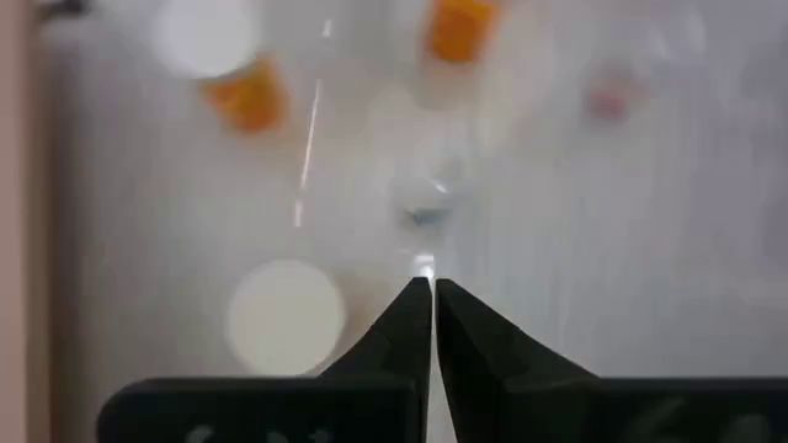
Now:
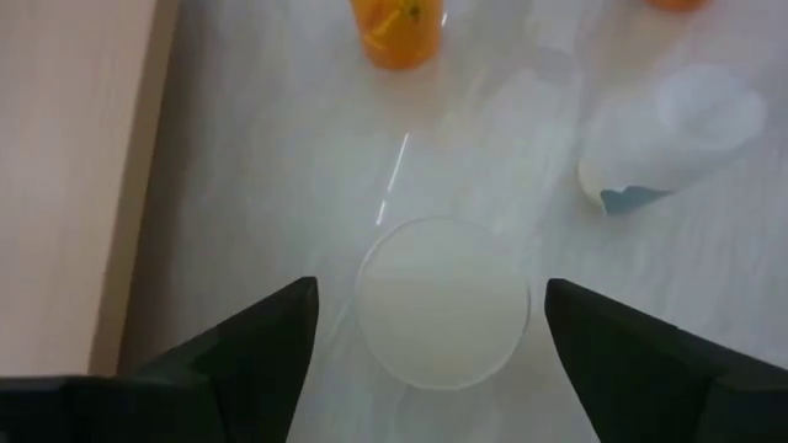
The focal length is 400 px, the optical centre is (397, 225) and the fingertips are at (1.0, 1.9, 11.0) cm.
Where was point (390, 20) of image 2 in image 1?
[239, 94]
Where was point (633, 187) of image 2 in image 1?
[419, 208]
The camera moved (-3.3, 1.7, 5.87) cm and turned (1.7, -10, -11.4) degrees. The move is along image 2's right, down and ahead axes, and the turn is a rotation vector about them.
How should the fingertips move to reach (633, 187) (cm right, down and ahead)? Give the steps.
Match in image 1: (419, 208)
Lens distortion: small
Corrected for the turn = (419, 208) rotated by (-1.7, 10, 11.4) degrees = (492, 231)
Shift in x = 492 - 633 = -141 px
Pixels from centre = 492 - 397 = 95 px
Depth = (focal length · move right - pixels from centre · move ahead) / shift = (400 · (-3.3) - 95 · 5.87) / (-141) = (-1320 - 557.65) / (-141) = -1877.65 / (-141) = 13.3 cm
Right of the camera = (x - centre x) · depth / focal length = (633 - 397) · 13.3 / 400 = 7.8 cm
Down from the camera = (y - centre y) · depth / focal length = (187 - 225) · 13.3 / 400 = -1.3 cm
Offset = (right, down, depth) - fingertips = (7.8, -1.3, 13.3) - (1.0, 1.9, 11.0) = (6.8, -3.2, 2.3) cm
Between the fingers? no
